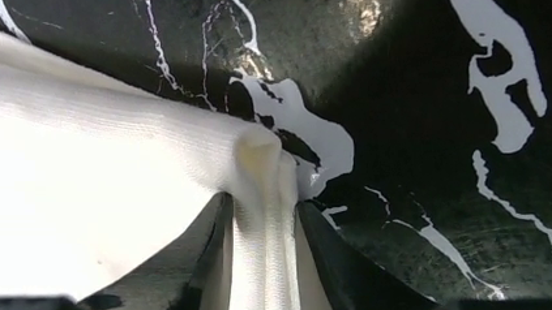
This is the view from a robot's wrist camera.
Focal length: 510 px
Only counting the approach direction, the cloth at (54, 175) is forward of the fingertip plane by 33mm.
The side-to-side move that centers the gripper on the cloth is 79mm to the left.
